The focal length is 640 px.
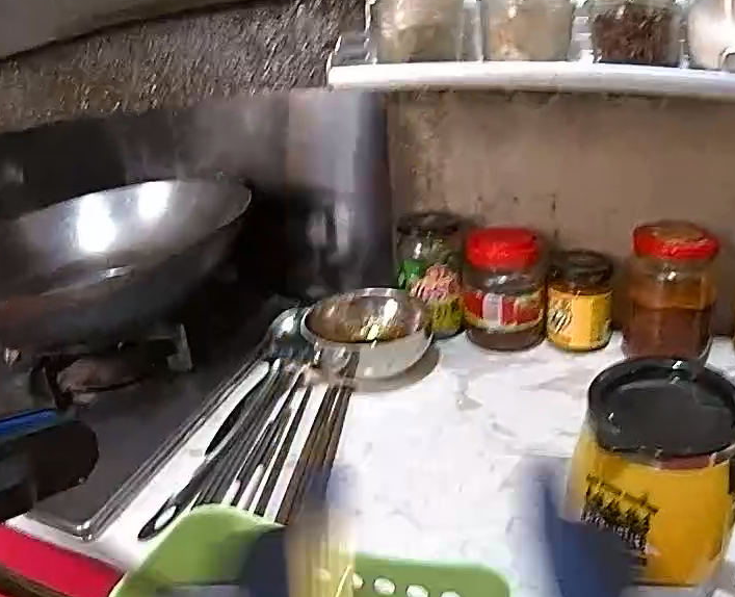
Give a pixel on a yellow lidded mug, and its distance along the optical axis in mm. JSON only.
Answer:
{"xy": [650, 495], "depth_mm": 276}

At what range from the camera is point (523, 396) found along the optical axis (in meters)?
0.563

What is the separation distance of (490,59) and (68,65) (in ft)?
1.905

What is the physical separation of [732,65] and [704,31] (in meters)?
0.040

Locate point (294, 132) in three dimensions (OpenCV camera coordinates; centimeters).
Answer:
(-8.2, -18.3, 69.2)

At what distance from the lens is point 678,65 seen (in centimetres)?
45.7

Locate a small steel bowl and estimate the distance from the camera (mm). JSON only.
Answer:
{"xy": [371, 327], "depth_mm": 627}

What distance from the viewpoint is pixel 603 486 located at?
29.4cm

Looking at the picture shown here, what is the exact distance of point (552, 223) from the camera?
64.0cm

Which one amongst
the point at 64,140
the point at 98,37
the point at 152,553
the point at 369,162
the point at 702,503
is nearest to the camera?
the point at 152,553

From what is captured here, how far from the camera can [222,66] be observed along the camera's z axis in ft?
2.273

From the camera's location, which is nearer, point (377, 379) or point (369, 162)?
point (377, 379)

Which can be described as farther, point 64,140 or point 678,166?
point 64,140

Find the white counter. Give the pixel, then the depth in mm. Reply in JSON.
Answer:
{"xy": [452, 431], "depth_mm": 526}

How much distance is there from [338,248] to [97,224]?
0.301m

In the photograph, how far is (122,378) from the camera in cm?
60.3

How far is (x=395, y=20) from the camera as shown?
0.515 meters

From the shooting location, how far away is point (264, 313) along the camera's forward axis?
2.426 feet

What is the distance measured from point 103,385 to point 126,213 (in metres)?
0.242

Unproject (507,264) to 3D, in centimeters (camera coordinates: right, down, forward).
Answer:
(13.5, -3.3, 60.7)

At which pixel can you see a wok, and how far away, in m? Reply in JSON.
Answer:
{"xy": [89, 256], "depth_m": 0.724}
